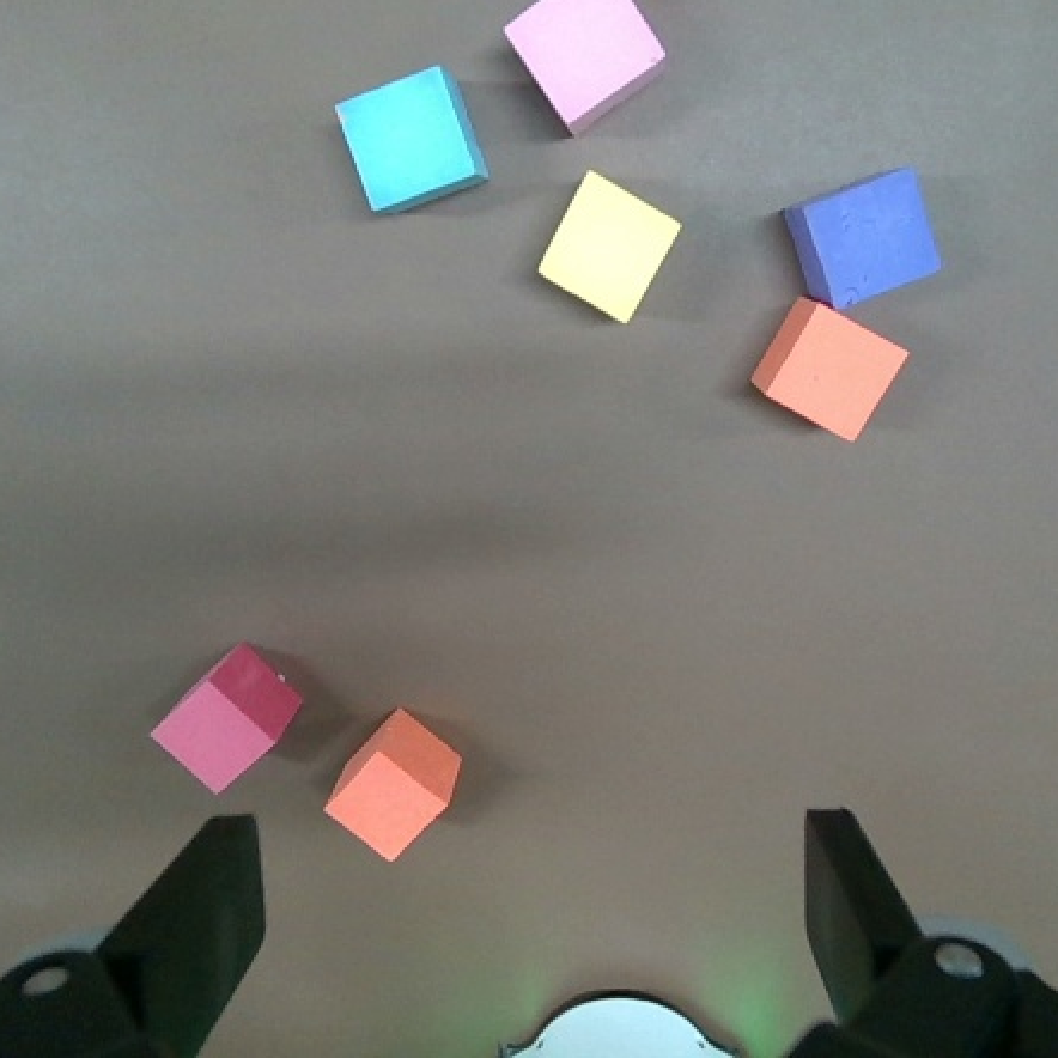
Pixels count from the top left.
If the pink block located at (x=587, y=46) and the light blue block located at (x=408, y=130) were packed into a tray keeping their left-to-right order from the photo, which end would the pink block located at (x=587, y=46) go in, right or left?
Right.
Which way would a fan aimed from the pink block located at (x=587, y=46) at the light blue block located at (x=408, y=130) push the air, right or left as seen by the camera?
Left.
